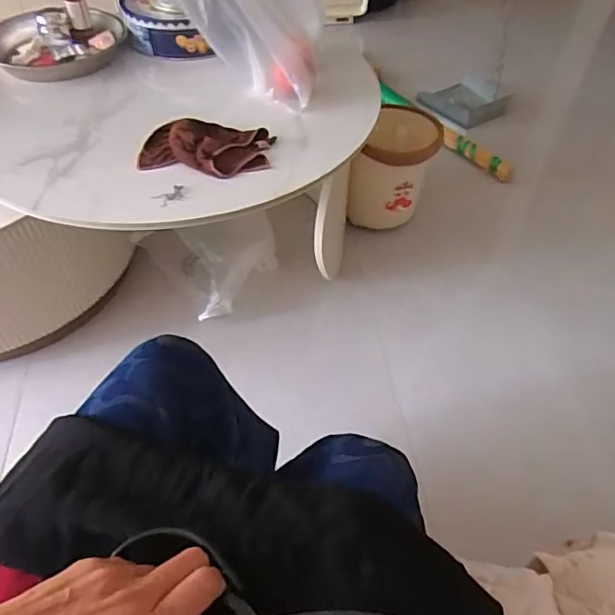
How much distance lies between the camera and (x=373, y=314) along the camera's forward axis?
1.19m

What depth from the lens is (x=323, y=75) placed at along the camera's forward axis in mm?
1053

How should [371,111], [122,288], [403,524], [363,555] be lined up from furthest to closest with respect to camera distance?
[122,288]
[371,111]
[403,524]
[363,555]

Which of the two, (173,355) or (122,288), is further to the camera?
(122,288)

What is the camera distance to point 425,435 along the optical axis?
110.6 cm

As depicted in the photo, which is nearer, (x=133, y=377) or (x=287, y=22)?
(x=133, y=377)

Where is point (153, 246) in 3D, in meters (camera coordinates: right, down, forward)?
(-0.370, -0.149, 1.270)

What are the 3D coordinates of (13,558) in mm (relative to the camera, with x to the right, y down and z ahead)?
(-208, 177, 379)

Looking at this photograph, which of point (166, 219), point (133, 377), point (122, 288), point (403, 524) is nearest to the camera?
point (403, 524)

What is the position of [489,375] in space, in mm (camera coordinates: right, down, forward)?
(411, 152, 1172)

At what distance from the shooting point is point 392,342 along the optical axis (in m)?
1.17

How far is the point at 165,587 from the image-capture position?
1.051ft

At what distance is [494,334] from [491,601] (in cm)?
86.3

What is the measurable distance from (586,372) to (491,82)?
1.04 m

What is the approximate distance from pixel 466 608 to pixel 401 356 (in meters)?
0.78

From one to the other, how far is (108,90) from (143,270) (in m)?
0.42

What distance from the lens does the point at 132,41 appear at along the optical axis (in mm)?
1100

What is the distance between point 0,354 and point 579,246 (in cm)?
149.1

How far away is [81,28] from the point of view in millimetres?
1130

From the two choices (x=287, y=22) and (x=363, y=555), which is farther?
(x=287, y=22)

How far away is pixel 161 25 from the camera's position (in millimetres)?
1048

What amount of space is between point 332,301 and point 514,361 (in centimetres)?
44.5

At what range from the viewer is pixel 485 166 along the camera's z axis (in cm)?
159.7
